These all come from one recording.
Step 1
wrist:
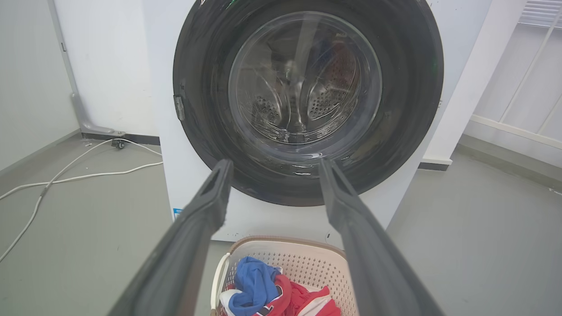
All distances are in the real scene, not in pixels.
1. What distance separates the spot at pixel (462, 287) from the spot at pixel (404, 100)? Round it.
Approx. 64 cm
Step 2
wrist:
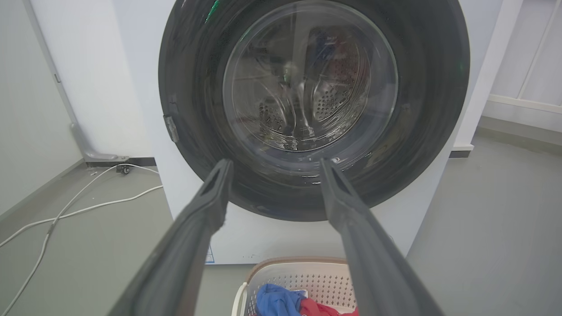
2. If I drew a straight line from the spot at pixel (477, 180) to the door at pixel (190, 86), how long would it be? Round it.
Approx. 124 cm
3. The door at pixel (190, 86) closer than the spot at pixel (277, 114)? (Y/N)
Y
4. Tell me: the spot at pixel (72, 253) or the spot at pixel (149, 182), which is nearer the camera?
The spot at pixel (72, 253)
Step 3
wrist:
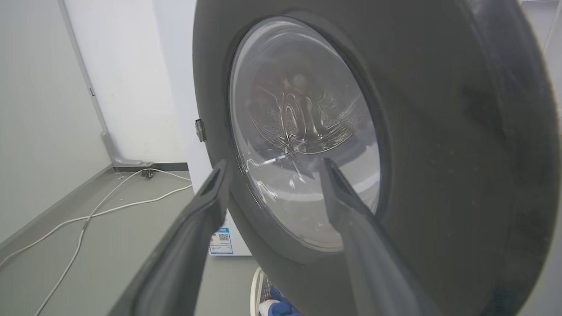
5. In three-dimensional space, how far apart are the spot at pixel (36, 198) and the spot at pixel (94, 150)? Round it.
Approx. 34 cm
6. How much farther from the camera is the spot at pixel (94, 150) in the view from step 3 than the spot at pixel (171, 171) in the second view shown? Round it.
62 cm
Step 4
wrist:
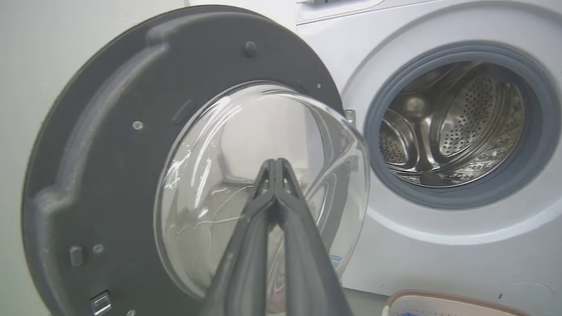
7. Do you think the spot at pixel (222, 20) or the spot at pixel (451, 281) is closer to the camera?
The spot at pixel (222, 20)
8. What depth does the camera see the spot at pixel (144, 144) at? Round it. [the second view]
Approx. 107 cm
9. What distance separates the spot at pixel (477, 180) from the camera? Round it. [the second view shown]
Approx. 98 cm
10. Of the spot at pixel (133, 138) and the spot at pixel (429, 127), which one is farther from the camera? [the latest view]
The spot at pixel (429, 127)
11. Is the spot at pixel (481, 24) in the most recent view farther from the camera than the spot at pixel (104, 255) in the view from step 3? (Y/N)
N
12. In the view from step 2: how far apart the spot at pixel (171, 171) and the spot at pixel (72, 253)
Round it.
Approx. 58 cm
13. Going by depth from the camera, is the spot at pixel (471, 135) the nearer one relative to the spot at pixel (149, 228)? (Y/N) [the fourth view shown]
N
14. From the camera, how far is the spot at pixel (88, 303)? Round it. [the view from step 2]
Approx. 55 cm
